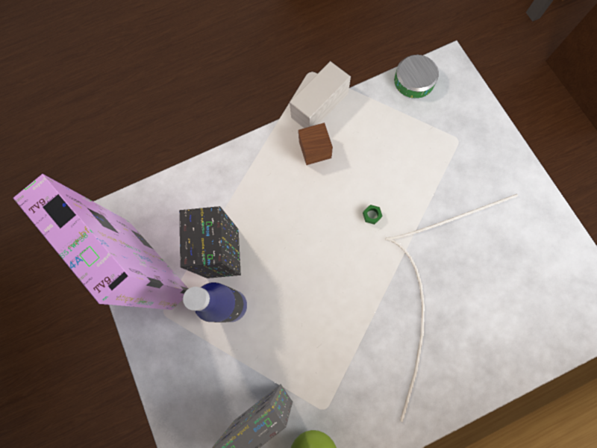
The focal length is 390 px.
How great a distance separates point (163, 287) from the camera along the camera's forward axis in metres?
0.608

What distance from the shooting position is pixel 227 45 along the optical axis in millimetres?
1944

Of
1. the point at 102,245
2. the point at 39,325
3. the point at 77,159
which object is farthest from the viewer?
the point at 77,159

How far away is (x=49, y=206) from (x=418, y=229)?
1.988 feet

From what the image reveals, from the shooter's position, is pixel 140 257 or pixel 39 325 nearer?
pixel 140 257

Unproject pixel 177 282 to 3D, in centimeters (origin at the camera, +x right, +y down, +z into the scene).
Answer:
(-21.5, 10.4, 69.7)

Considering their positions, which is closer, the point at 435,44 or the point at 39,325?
the point at 39,325

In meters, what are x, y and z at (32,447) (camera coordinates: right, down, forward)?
(-1.038, 0.872, 1.531)

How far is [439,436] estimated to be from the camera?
26.16 inches

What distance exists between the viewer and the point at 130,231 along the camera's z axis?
71.2 cm

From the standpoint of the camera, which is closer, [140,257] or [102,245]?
[102,245]

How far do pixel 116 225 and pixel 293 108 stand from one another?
39.0 cm

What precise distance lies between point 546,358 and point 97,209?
2.636 ft

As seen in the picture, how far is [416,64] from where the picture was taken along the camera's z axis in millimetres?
799

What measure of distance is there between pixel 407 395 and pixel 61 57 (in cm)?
219.6

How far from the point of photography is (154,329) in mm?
725

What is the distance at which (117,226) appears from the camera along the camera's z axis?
65.5cm

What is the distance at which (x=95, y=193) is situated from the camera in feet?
5.841

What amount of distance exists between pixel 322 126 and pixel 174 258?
0.380 m

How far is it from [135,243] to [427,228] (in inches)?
20.88

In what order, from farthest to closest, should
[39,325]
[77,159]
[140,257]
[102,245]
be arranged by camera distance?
[77,159], [39,325], [140,257], [102,245]

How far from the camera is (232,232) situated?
27.45 inches

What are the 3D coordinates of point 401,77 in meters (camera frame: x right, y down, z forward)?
(0.208, -0.297, 0.794)
